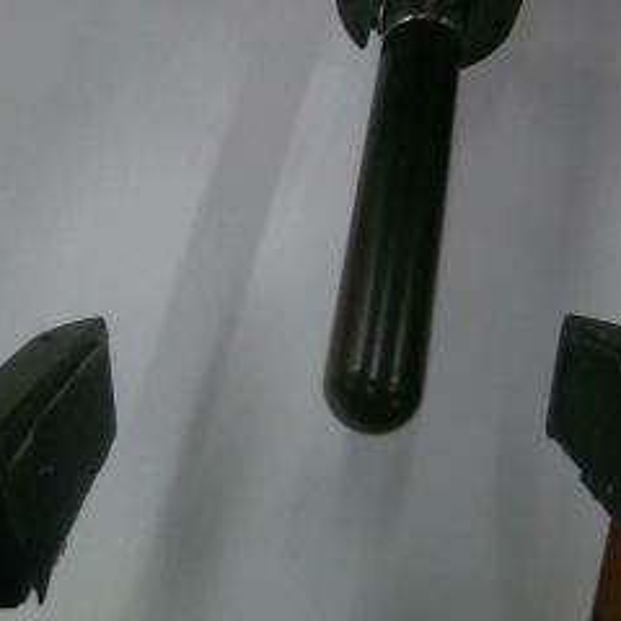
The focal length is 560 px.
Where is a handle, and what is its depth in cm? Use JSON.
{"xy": [376, 376], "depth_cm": 8.6}
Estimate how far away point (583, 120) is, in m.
0.183
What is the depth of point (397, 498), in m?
0.150
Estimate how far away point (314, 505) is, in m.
0.149
